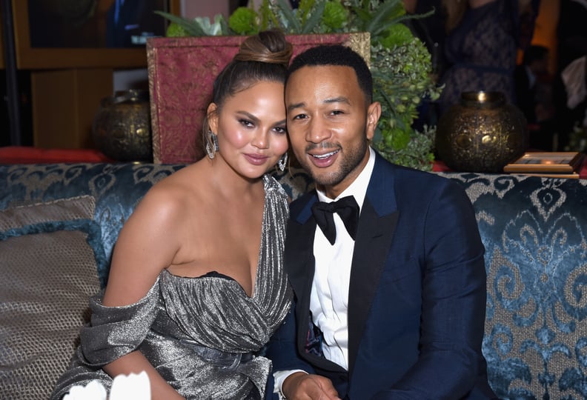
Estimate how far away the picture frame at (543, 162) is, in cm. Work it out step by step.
Edges: (506, 165), (579, 164)
Physical span ~ 25.1 cm
Span in the image = sqrt((579 - 506)**2 + (165 - 164)**2) = 73 px
Focal length ~ 680 px
Distance = focal length * physical span / span in the image = 680 * 25.1 / 73 = 233.8 cm
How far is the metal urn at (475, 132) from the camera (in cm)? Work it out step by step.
Edges: (435, 134), (528, 134)
Physical span ~ 31.9 cm
Span in the image = 528 - 435 = 93 px
Distance = focal length * physical span / span in the image = 680 * 31.9 / 93 = 233.2 cm
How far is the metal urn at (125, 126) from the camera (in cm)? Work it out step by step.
Edges: (123, 90), (123, 162)
Physical span ~ 29.0 cm
Span in the image = 162 - 90 = 72 px
Distance = focal length * physical span / span in the image = 680 * 29.0 / 72 = 273.9 cm
